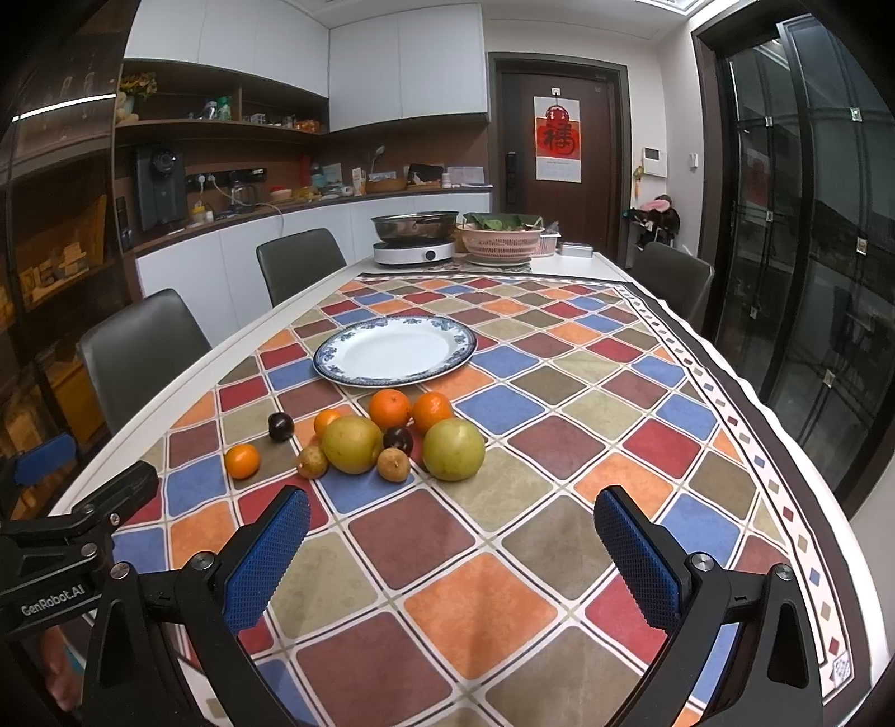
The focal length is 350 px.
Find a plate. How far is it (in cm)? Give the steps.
Pixel: (396, 349)
Edges: (314, 362), (476, 340)
Size in pixels = √((476 - 314)² + (362 - 340)²) = 163 px
Real size ≈ 21.4 cm
Depth = focal length · real size / size in pixels = 350 · 21.4 / 163 = 46.0 cm
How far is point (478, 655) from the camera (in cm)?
14.5
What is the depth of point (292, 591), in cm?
17.7
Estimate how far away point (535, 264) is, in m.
0.943
